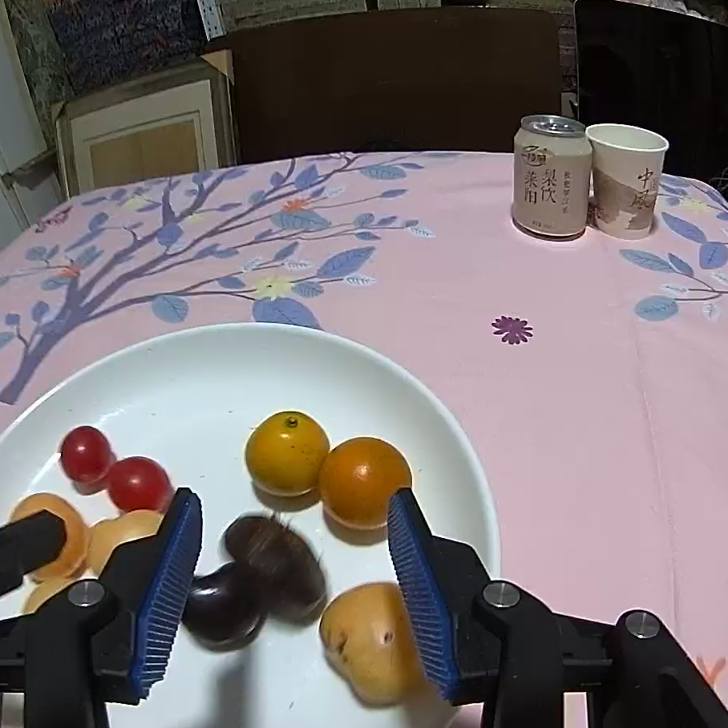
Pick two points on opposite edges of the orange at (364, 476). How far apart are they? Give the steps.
True size ≈ 3.5 cm
Opposite edges: (337, 519), (386, 443)
Size in the image = √((386 - 337)² + (519 - 443)²) = 90 px
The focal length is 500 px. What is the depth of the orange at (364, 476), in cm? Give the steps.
Depth = focal length × true size / size in the image = 500 × 3.5 / 90 = 19.4 cm
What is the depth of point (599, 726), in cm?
5.0
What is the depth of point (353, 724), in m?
0.140
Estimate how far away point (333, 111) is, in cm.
110.8
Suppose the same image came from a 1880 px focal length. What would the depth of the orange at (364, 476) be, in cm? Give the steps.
Depth = focal length × true size / size in the image = 1880 × 3.5 / 90 = 73.1 cm
